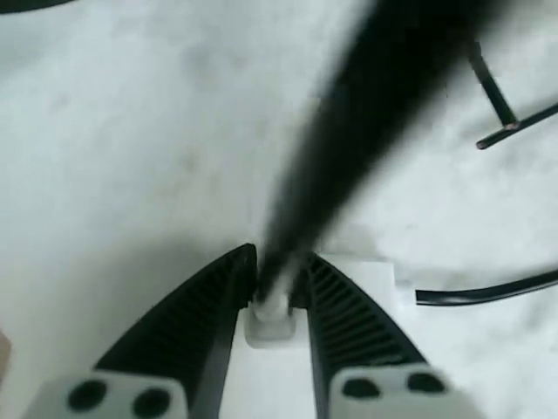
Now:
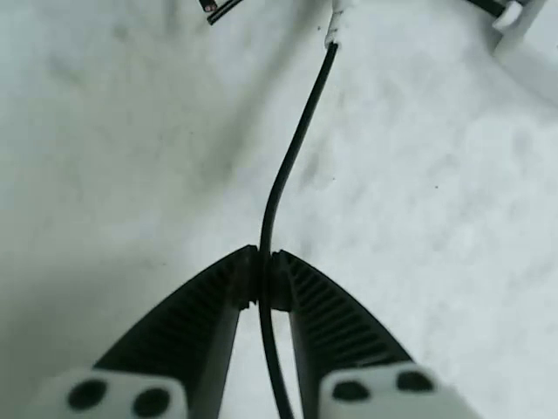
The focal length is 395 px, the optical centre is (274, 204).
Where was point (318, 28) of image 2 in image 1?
out of view
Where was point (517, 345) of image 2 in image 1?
out of view
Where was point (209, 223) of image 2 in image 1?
[414, 327]
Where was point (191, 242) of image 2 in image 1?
hidden
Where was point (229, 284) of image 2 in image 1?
on the gripper
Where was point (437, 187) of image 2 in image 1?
out of view
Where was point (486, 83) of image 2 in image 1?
out of view
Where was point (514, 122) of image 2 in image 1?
out of view
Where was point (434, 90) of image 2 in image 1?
out of view
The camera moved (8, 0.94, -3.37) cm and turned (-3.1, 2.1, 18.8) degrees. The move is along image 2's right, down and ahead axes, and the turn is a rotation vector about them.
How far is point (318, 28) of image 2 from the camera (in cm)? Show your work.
Same point in image 1: out of view, so can't triangulate
Depth ≈ 16.7 cm
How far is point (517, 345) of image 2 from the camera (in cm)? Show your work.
Same point in image 1: out of view, so can't triangulate
Depth ≈ 17.6 cm
